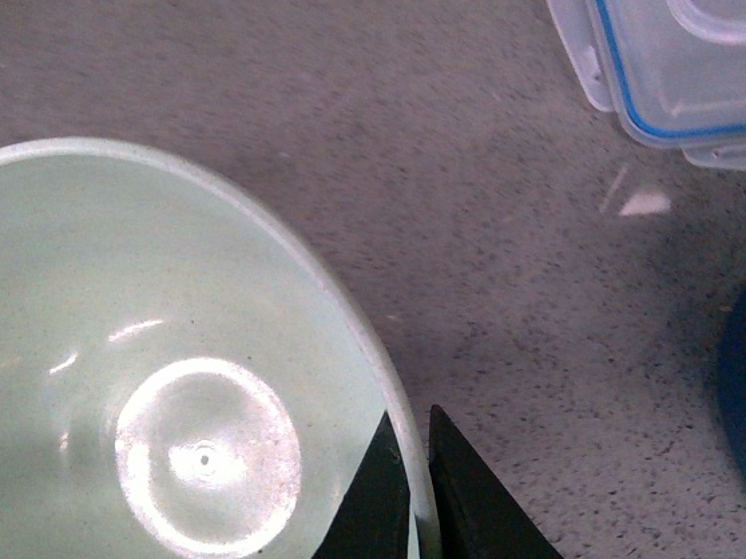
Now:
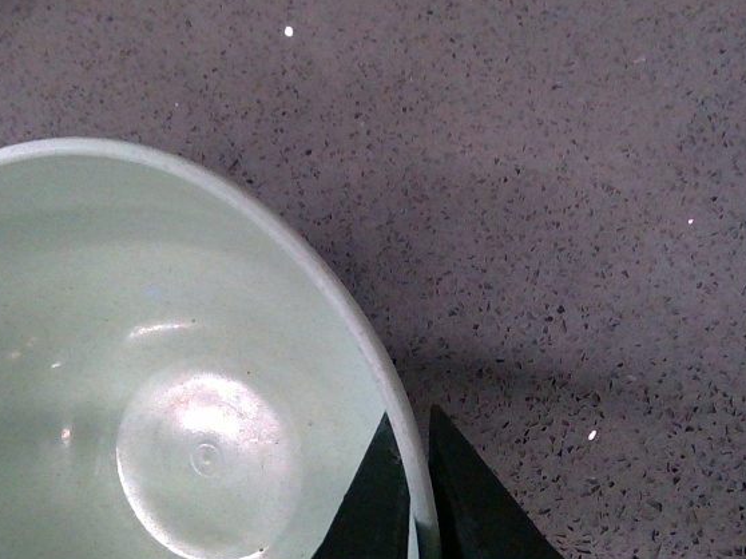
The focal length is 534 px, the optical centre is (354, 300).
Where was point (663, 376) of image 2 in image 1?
hidden
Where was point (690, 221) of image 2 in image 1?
hidden
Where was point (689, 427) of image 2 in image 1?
hidden
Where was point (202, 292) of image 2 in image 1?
moved
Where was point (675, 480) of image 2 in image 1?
hidden
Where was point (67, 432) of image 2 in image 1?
moved
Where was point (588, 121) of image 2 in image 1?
hidden
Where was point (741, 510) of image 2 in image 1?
hidden
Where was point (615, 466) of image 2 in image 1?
hidden
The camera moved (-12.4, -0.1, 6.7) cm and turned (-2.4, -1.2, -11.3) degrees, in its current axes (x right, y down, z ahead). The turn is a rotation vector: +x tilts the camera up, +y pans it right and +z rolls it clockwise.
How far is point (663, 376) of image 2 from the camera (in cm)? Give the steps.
In image 1: hidden, so can't triangulate
Depth: about 16.2 cm
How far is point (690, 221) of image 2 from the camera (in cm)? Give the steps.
In image 1: hidden, so can't triangulate
Depth: about 17.6 cm
